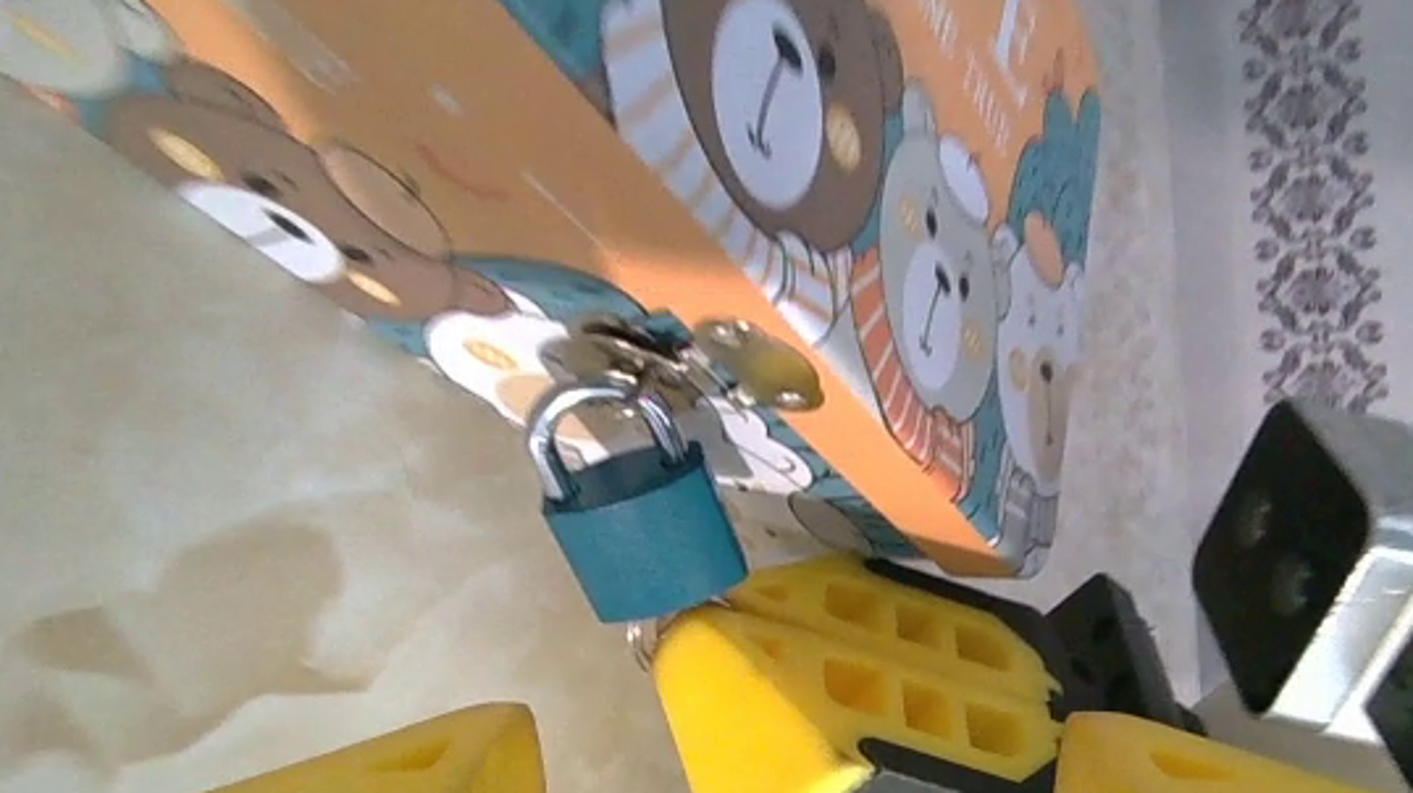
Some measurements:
From one end to the other, the small dark-blue padlock at x=642, y=531 is roughly 1.5 inches.
The estimated width of the small dark-blue padlock at x=642, y=531 is 1.0 inches.
Looking through the camera, the small dark-blue padlock at x=642, y=531 is about 5.8 inches away.
Taking depth into account, the orange-sided bear-print box at x=531, y=40 and the small dark-blue padlock at x=642, y=531 are 3.1 inches apart.
By my estimate, the orange-sided bear-print box at x=531, y=40 is 3.5 inches from the camera.
